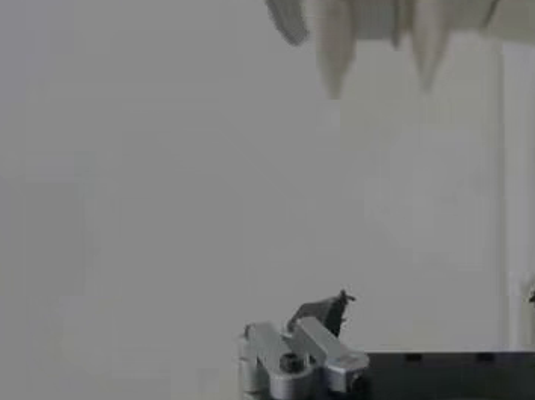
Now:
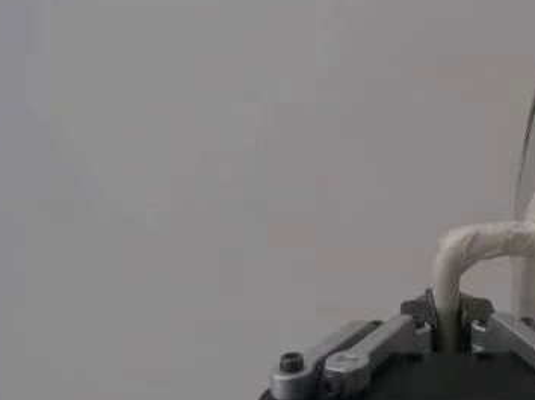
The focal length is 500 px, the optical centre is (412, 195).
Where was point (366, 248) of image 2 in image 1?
[79, 279]
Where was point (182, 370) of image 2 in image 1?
out of view
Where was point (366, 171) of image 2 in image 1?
[74, 202]
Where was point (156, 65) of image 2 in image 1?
out of view
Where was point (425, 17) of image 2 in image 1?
[126, 51]
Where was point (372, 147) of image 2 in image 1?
[79, 178]
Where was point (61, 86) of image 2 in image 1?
out of view
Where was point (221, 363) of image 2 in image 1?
out of view
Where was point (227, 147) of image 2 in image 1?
out of view
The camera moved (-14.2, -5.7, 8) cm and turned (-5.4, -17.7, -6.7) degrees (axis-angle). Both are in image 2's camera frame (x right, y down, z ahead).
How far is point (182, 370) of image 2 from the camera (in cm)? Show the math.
Match in image 1: out of view, so can't triangulate
Estimated depth ≈ 61.2 cm
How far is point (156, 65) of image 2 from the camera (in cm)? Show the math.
Match in image 1: out of view, so can't triangulate
Estimated depth ≈ 62.0 cm
